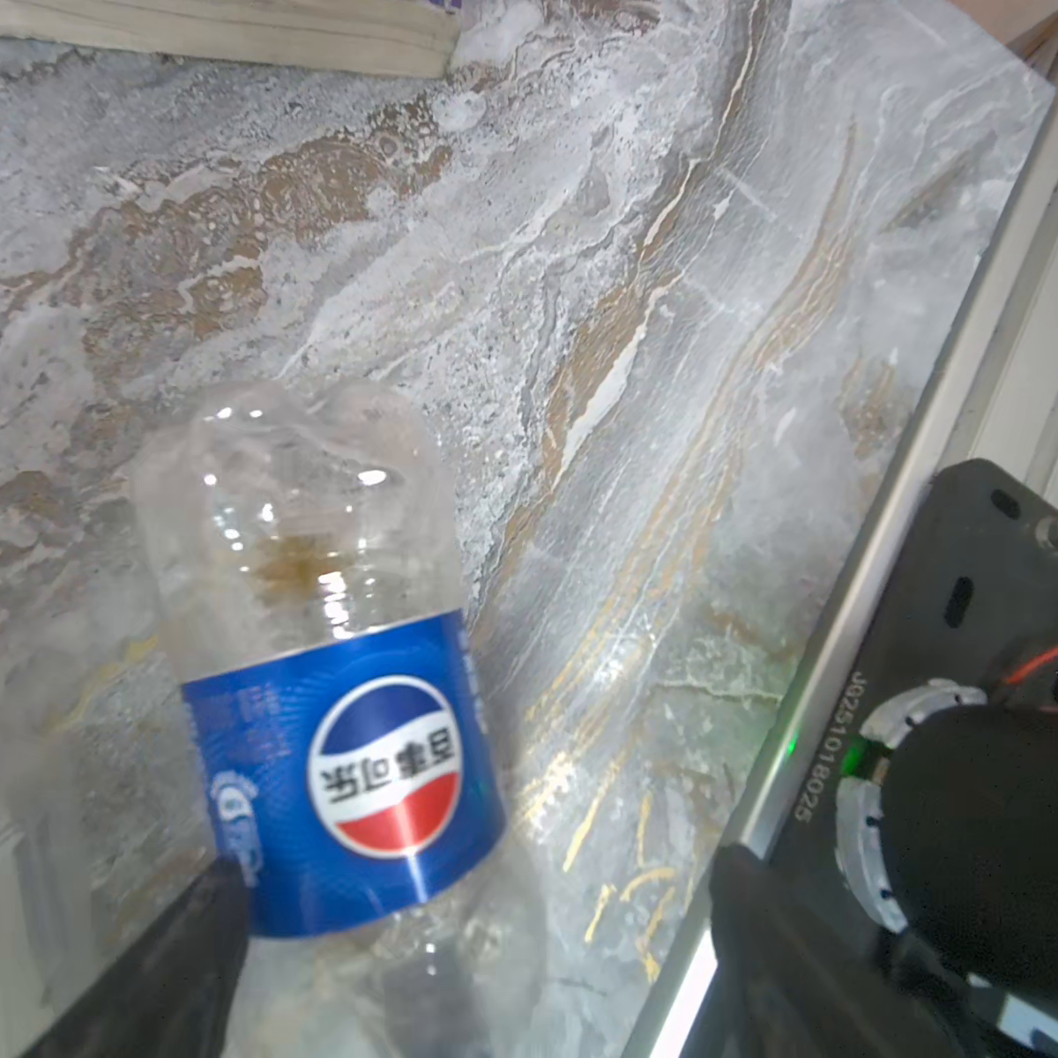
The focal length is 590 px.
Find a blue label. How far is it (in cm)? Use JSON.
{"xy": [340, 736], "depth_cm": 9.4}
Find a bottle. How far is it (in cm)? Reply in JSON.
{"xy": [316, 784], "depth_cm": 9.4}
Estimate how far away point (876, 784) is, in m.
0.15
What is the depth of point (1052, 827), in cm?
11.4
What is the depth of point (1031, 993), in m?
0.12
